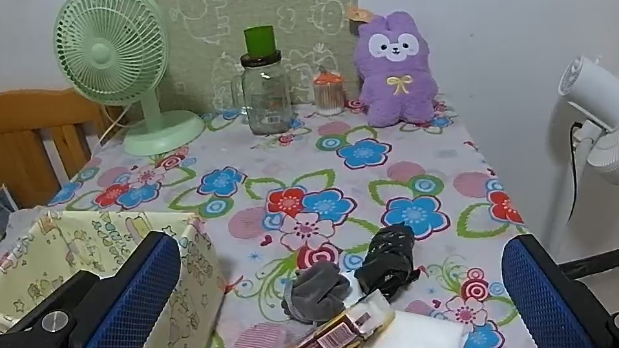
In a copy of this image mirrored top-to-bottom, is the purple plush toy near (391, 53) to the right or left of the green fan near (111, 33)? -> right
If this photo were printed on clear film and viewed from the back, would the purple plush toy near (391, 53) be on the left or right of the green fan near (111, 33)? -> left
